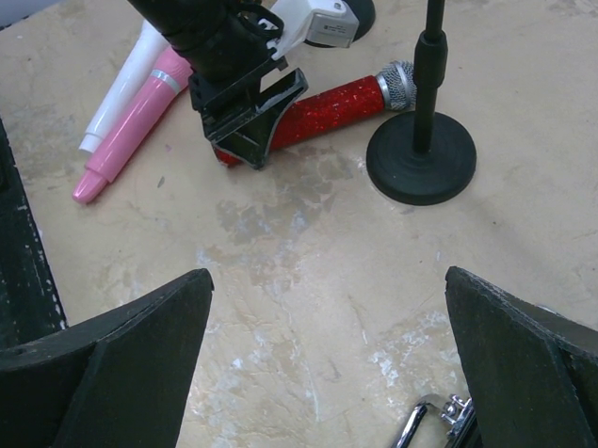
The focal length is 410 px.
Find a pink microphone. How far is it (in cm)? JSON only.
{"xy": [165, 85], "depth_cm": 47.6}
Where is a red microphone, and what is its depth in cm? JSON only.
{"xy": [353, 102], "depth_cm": 42.3}
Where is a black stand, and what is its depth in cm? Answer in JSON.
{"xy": [423, 172], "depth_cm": 39.6}
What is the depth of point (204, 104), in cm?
34.7
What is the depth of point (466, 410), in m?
0.281
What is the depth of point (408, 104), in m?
0.432
